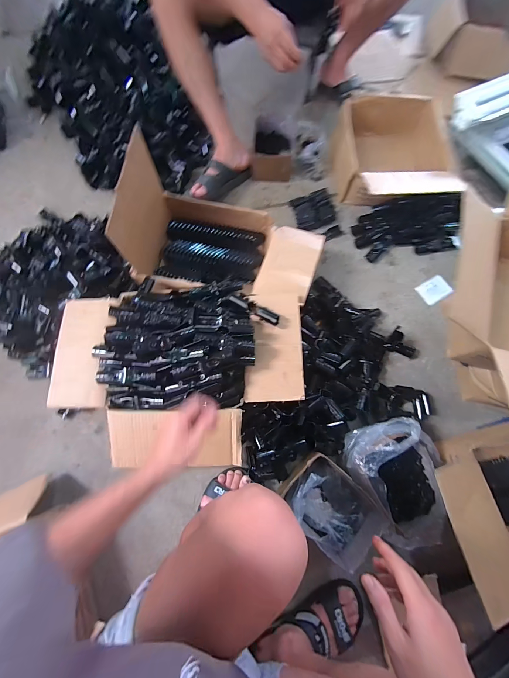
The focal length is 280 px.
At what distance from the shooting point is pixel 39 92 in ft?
3.505

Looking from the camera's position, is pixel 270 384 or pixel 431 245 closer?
pixel 270 384

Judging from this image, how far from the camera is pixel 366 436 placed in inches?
26.45

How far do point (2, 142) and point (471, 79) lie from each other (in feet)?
5.876

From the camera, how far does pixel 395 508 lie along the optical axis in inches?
27.01

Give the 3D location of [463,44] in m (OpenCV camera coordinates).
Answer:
(0.766, -1.083, 1.040)

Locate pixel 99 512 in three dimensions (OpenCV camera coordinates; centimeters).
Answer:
(-20.7, 23.2, 37.9)

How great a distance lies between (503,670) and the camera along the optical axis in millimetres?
576

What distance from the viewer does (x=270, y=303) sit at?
70.6cm

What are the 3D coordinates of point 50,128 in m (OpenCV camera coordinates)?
(-0.756, -0.779, 1.046)

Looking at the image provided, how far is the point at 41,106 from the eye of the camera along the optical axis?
1.073m

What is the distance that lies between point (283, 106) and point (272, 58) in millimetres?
450

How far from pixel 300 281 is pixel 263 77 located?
1.049 meters

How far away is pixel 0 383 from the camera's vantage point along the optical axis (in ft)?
2.556

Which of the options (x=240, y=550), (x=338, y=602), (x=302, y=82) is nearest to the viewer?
(x=240, y=550)

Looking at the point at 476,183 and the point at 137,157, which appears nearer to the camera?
the point at 137,157

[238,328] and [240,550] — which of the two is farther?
[238,328]

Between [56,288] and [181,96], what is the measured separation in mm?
802

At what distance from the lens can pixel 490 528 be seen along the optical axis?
0.533 metres

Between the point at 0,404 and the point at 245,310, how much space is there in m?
0.718

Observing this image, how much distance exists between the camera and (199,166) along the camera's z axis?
1016 millimetres

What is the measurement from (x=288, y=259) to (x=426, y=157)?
2.148 ft

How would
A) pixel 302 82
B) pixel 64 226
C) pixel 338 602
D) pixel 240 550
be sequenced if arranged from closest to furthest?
pixel 240 550 → pixel 338 602 → pixel 64 226 → pixel 302 82
